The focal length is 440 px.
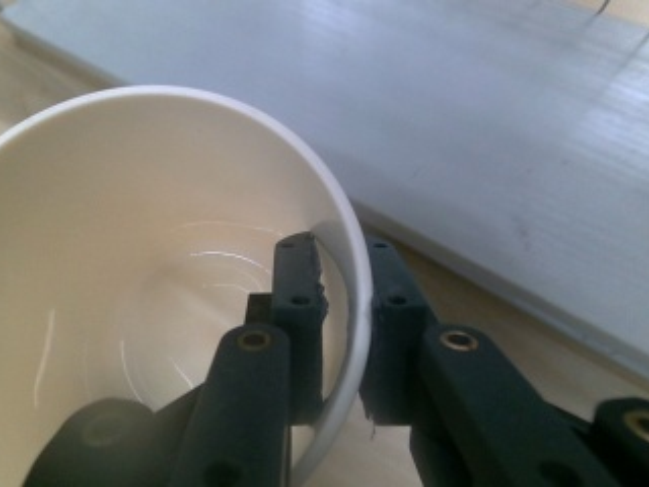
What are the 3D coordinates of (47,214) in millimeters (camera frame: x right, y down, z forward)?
(-83, -9, 126)

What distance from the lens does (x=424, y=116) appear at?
0.641 feet

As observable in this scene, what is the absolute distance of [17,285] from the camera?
12.1 cm

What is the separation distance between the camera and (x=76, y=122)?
110mm

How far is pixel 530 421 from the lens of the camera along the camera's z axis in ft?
0.178

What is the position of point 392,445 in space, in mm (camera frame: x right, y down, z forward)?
(23, 70, 155)

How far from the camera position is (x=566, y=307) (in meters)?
0.158

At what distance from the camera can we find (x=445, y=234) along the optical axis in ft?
0.560

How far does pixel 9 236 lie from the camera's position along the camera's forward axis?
0.377 ft

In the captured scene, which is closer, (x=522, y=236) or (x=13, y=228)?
(x=13, y=228)

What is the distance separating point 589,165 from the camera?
184 millimetres

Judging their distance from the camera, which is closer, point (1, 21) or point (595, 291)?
point (595, 291)

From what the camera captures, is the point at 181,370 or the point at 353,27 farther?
the point at 353,27

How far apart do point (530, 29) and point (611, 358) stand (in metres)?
0.153

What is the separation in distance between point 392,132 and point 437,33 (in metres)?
0.066

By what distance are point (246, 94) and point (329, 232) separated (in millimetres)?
125

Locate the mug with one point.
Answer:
(65, 305)

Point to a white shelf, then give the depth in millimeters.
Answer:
(520,122), 194 millimeters

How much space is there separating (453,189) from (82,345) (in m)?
0.153
